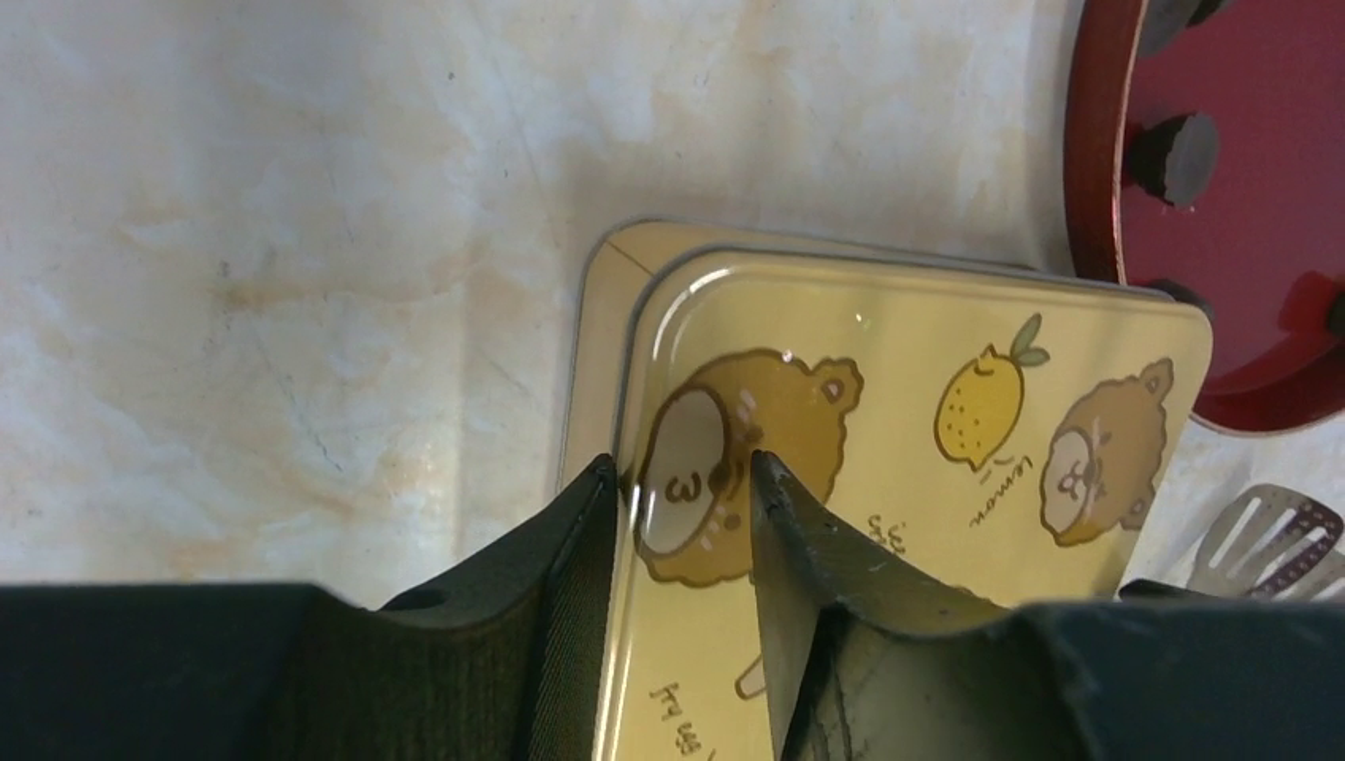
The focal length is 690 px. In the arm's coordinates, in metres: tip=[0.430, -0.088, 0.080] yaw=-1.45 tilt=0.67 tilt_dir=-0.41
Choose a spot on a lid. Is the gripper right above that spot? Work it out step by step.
Lid: at (965, 395)
Spot straight below the gripper: (683, 469)
Gap right in the picture: about 0.076 m
Gap up in the picture: about 0.008 m
Picture right, in the arm's axes = (cos(yaw), sin(yaw)) = (cos(-1.45), sin(-1.45)) = (0.121, -0.993)
Picture up, in the arm's axes = (-sin(yaw), cos(yaw)) = (0.993, 0.121)
Move = gap right * picture right + gap up * picture up = 0.076 * (0.121, -0.993) + 0.008 * (0.993, 0.121) = (0.017, -0.074) m
New position = tip + move = (0.430, -0.088) + (0.017, -0.074) = (0.447, -0.162) m
Length of the move = sqrt(0.017^2 + (-0.074)^2) = 0.076 m
Lined up (within 0.02 m)? 0.076 >= 0.02, so no
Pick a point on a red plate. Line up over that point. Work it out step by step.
Red plate: at (1249, 70)
Spot straight below the gripper: (683, 469)
Gap right in the picture: about 0.244 m
Gap up in the picture: about 0.099 m
Picture right, in the arm's axes = (cos(yaw), sin(yaw)) = (cos(-1.45), sin(-1.45)) = (0.121, -0.993)
Picture up, in the arm's axes = (-sin(yaw), cos(yaw)) = (0.993, 0.121)
Move = gap right * picture right + gap up * picture up = 0.244 * (0.121, -0.993) + 0.099 * (0.993, 0.121) = (0.128, -0.230) m
New position = tip + move = (0.430, -0.088) + (0.128, -0.230) = (0.558, -0.318) m
Length of the move = sqrt(0.128^2 + (-0.230)^2) = 0.263 m
Lined up already (within 0.02 m)? 0.263 >= 0.02, so no
